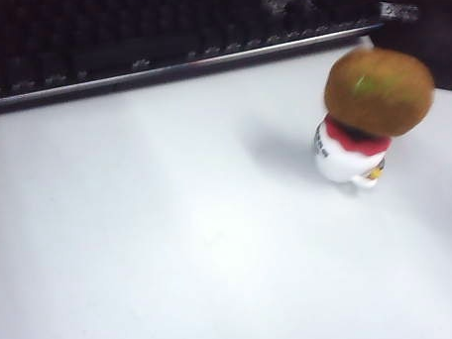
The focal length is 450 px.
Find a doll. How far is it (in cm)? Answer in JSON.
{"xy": [378, 91], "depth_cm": 28.9}
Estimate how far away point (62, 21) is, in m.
0.367
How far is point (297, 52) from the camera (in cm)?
48.4
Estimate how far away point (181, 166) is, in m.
0.339
